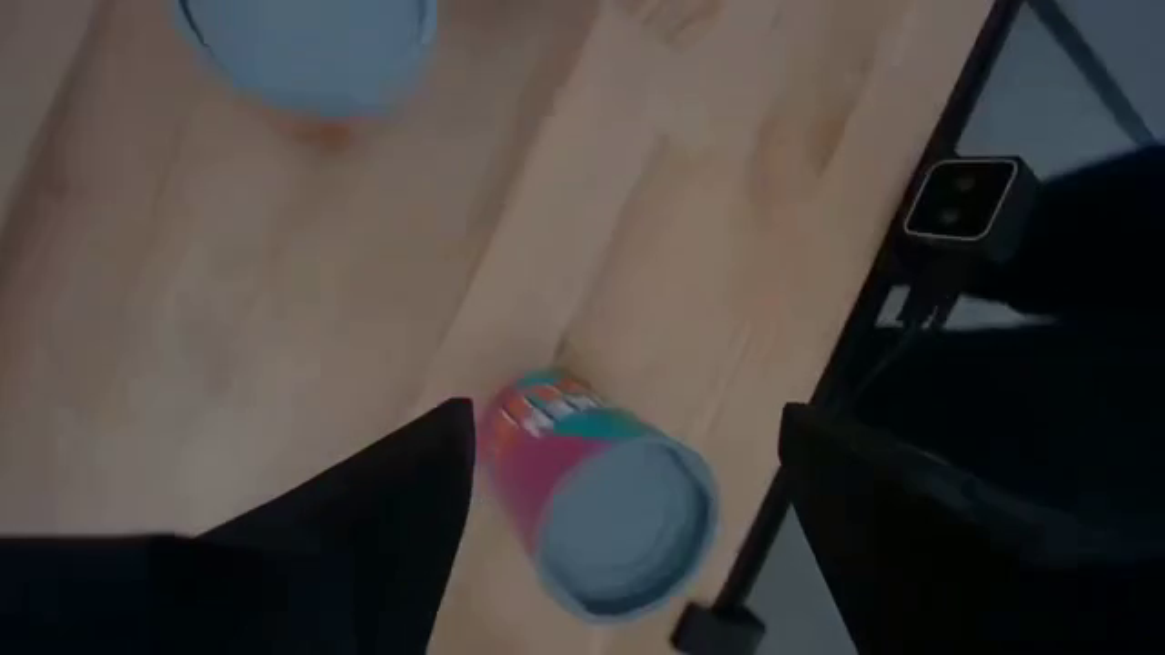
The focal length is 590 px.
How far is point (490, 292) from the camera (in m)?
0.239
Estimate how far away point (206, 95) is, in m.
0.190
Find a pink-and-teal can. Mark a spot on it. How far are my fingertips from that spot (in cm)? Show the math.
Where the fingertips would meet: pixel (640, 436), depth ≈ 11.0 cm
Pink-and-teal can: pixel (612, 501), depth ≈ 18.5 cm
Forward = object depth - fingertip depth = 18.5 - 11.0 = 7.5 cm
Right of the fingertips ≈ -0.2 cm
Down from the fingertips ≈ 3.4 cm
Total distance = sqrt(forward^2 + right^2 + down^2) = sqrt(7.5^2 + (-0.2)^2 + 3.4^2) = 8.2 cm
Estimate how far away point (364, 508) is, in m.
0.066
